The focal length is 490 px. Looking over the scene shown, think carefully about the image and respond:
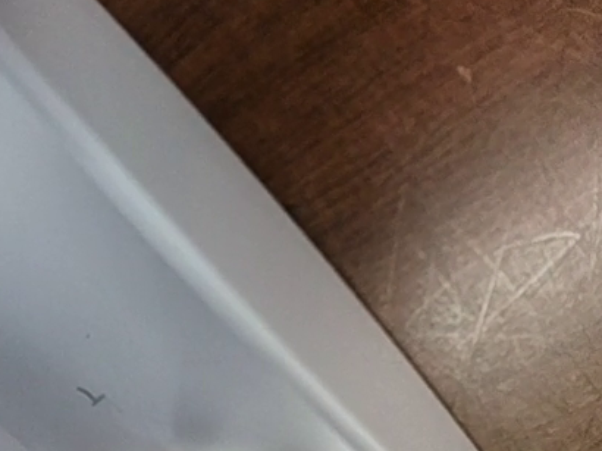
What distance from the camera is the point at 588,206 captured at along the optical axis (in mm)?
83

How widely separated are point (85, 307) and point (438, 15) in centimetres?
7.9

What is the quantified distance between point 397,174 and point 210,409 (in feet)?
0.183

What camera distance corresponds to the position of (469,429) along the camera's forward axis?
3.83 inches

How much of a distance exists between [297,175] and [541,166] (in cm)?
4.3

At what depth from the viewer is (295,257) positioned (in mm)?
69

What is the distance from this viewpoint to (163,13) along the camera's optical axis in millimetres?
73

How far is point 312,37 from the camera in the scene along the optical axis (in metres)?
0.075

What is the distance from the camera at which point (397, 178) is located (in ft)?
0.268

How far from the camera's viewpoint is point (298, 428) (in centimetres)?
9.1

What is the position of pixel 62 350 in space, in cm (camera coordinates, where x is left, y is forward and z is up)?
(4.6, 8.6, -2.4)

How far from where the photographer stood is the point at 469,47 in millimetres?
76

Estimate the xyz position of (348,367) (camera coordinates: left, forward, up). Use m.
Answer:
(-0.006, 0.057, -0.017)

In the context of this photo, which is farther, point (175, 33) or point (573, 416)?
point (573, 416)

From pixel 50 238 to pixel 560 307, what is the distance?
0.098m

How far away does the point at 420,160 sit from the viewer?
0.081 metres

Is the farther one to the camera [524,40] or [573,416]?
[573,416]

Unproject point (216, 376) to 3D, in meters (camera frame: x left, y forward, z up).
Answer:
(0.015, 0.087, -0.028)

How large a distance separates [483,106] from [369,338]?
0.043 m

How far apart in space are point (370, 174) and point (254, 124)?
0.068ft
